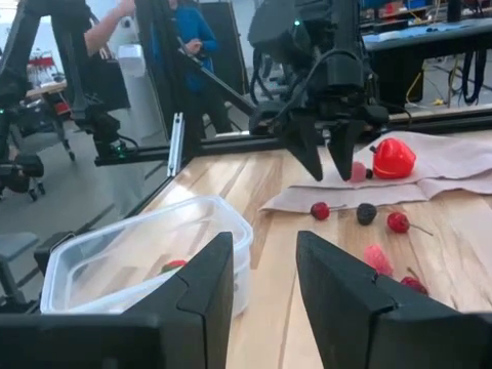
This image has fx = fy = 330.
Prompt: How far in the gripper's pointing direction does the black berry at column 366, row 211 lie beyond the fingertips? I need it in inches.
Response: About 11.0 in along the axis.

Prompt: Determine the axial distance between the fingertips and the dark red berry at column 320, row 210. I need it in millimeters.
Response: Approximately 302 mm.

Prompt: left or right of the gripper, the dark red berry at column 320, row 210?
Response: It's right for the dark red berry at column 320, row 210.

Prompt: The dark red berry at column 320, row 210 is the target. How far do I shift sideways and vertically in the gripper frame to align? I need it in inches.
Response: It's 4.1 in right and 5.0 in down in the gripper's frame.

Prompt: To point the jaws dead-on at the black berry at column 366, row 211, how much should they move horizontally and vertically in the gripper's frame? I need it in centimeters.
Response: The in-plane displacement from the gripper axis to the black berry at column 366, row 211 amounts to 15.4 cm right and 11.9 cm down.

